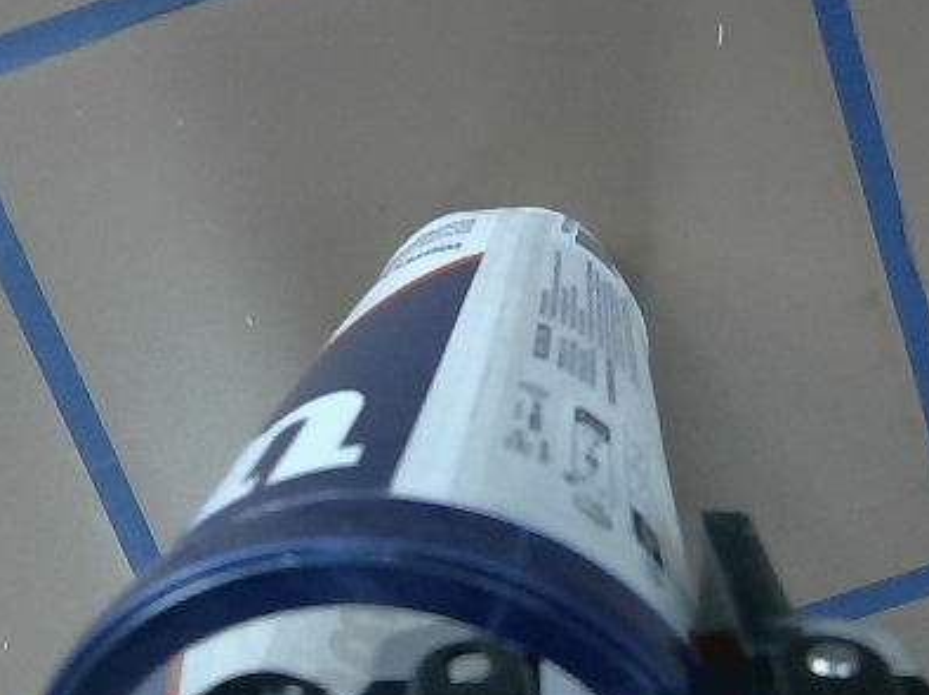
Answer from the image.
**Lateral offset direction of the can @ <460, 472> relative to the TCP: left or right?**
The answer is left.

